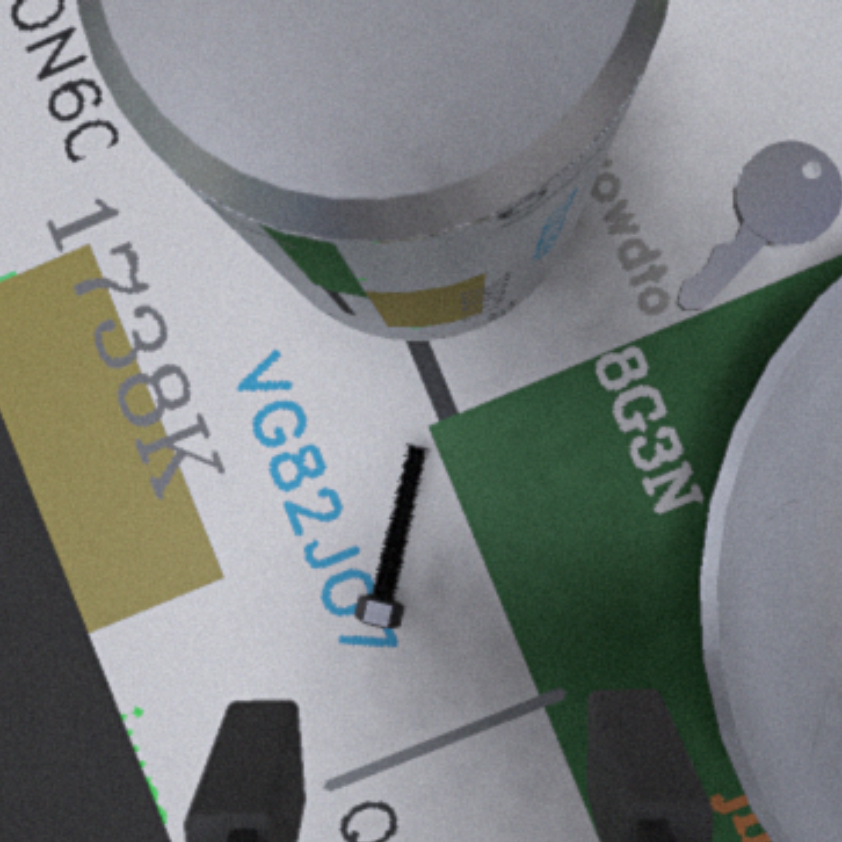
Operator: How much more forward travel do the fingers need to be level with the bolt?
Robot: 93 millimetres
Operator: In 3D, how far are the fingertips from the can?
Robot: 76 millimetres
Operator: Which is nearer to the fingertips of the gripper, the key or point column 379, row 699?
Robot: point column 379, row 699
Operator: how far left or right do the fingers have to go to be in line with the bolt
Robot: left: 10 millimetres
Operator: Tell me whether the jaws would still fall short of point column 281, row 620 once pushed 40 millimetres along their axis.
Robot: yes
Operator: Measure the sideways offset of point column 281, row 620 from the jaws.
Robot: left: 35 millimetres
